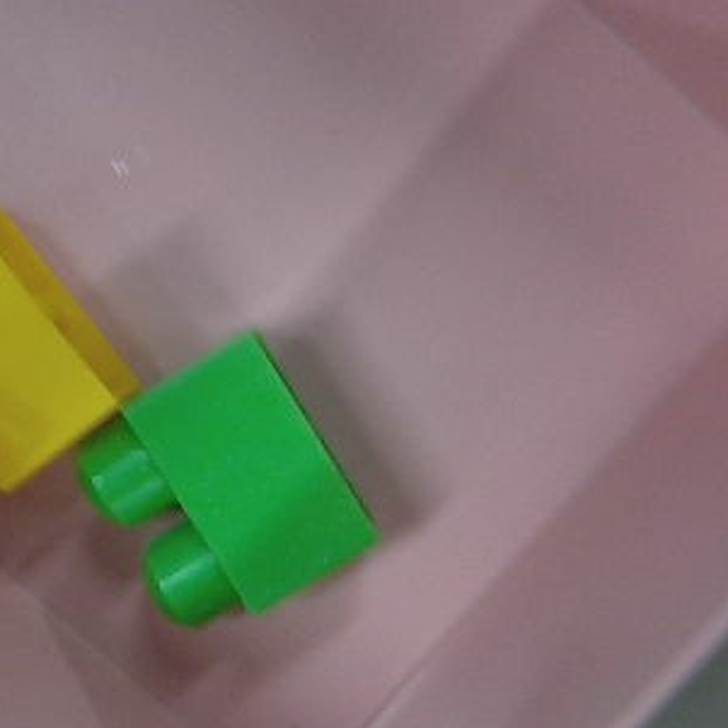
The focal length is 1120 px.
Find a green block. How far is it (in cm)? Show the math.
Location: (221, 448)
Opposite edges: (157, 388), (285, 596)
Apparent size = √((285 − 157)² + (596 − 388)²) = 244 px
Real size ≈ 6.1 cm
Depth = focal length × real size / apparent size = 1120 × 6.1 / 244 = 28.0 cm
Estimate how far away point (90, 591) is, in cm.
31.7
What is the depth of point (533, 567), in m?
0.299
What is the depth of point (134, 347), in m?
0.311
